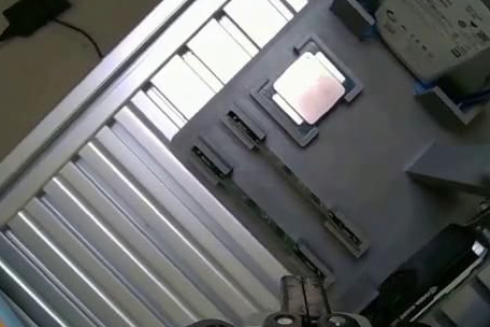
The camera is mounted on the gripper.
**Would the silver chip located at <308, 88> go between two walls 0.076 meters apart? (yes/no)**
Yes.

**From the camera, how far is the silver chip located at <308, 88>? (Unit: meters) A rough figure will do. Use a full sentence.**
The silver chip located at <308, 88> is at a depth of 0.31 meters.

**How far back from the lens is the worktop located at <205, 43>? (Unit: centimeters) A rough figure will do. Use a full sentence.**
The camera is separated from the worktop located at <205, 43> by 33 centimeters.

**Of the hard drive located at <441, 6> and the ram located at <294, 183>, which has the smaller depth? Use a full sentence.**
When the hard drive located at <441, 6> and the ram located at <294, 183> are compared by distance to the camera, the closer is the hard drive.

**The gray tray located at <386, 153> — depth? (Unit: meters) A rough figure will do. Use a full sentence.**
From where the picture was taken, the gray tray located at <386, 153> is about 0.32 meters away.

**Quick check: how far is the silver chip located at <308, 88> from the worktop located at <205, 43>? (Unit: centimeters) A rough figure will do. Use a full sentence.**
The straight-line distance between the silver chip located at <308, 88> and the worktop located at <205, 43> is 9 centimeters.

